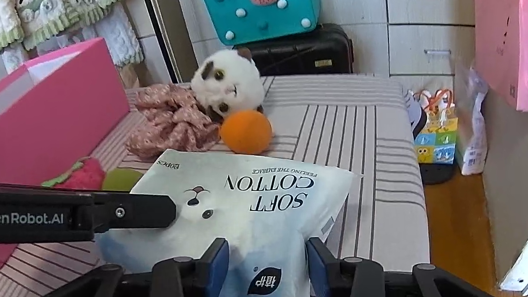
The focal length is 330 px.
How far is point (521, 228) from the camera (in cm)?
64.5
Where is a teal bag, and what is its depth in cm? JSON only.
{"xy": [262, 2], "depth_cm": 82.8}
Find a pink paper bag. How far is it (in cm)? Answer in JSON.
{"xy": [509, 26], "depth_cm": 54.3}
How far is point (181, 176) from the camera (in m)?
0.19
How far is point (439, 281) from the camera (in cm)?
7.9
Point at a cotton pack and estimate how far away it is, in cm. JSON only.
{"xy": [264, 204], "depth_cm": 16.0}
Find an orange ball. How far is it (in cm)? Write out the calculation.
Pixel: (247, 133)
Edges: (220, 132), (272, 132)
Apparent size = 272 - 220 = 52 px
True size ≈ 4.8 cm
Depth = focal length * true size / apparent size = 330 * 4.8 / 52 = 30.5 cm
